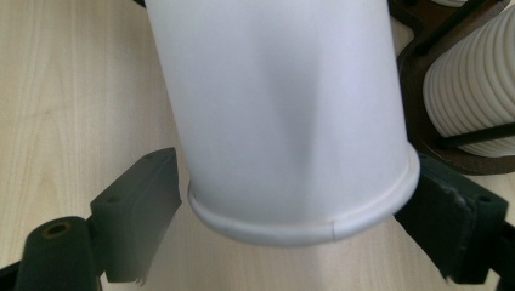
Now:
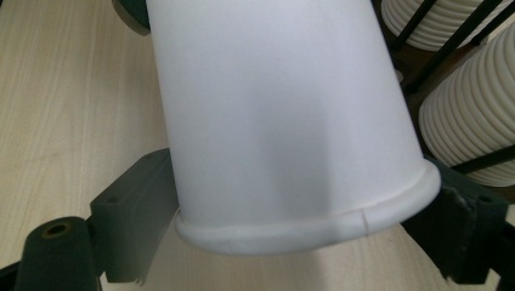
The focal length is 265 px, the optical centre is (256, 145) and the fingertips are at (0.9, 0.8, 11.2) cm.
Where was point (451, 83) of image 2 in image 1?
[464, 48]
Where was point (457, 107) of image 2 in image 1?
[465, 76]
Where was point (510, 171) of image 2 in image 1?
[506, 145]
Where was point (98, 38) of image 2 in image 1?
out of view
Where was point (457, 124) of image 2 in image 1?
[462, 94]
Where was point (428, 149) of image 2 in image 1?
[428, 118]
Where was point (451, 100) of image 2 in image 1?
[460, 67]
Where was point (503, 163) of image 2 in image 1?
[502, 138]
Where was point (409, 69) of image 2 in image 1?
[422, 28]
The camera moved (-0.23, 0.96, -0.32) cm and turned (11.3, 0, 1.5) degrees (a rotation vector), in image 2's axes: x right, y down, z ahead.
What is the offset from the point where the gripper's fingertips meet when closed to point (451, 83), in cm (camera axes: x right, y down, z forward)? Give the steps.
Same point in image 1: (464, 48)
Lens distortion: small
With the camera's turn undone = (464, 48) rotated by (-11.3, 0, -1.5) degrees = (451, 99)
Disparity in y = 99 - 83 = 16 px
Pixels from centre = 99 - 145 = -46 px
Depth = (focal length * move down - pixels from centre * move ahead) / disparity = (265 * 0.96 - (-46) * (-0.32)) / 16 = (254.4 - 14.72) / 16 = 239.68 / 16 = 15.0 cm
Right of the camera ≈ 11.2 cm
Down from the camera ≈ -3.6 cm
Offset = (right, down, depth) - fingertips = (11.2, -3.6, 15.0) - (0.9, 0.8, 11.2) = (10.3, -4.4, 3.8) cm
Between the fingers? no
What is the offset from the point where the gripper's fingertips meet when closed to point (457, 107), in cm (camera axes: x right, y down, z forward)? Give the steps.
Same point in image 1: (465, 76)
Lens distortion: small
With the camera's turn undone = (465, 76) rotated by (-11.3, 0, -1.5) degrees = (457, 125)
Disparity in y = 125 - 107 = 18 px
Pixels from centre = 125 - 145 = -20 px
Depth = (focal length * move down - pixels from centre * move ahead) / disparity = (265 * 0.96 - (-20) * (-0.32)) / 18 = (254.4 - 6.4) / 18 = 248 / 18 = 13.8 cm
Right of the camera = (x - centre x) * depth / focal length = (457 - 256) * 13.8 / 265 = 10.5 cm
Down from the camera = (y - centre y) * depth / focal length = (107 - 145) * 13.8 / 265 = -2.0 cm
Offset = (right, down, depth) - fingertips = (10.5, -2.0, 13.8) - (0.9, 0.8, 11.2) = (9.6, -2.8, 2.6) cm
Between the fingers? no
